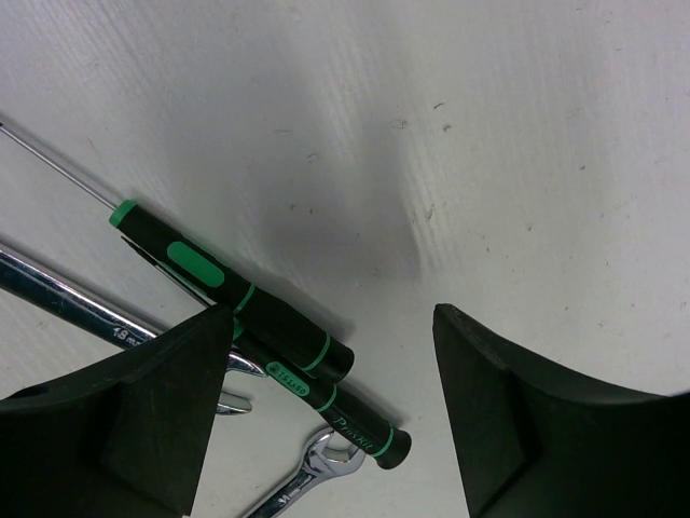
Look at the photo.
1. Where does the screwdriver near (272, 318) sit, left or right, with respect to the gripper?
left
